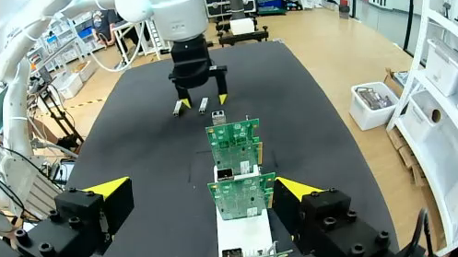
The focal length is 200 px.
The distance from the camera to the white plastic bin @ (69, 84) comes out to 245.6 cm.
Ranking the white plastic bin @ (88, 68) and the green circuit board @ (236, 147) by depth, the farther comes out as the white plastic bin.
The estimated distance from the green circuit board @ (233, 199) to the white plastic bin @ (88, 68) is 351.7 cm.
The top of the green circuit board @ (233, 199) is 13.9 cm above the table.
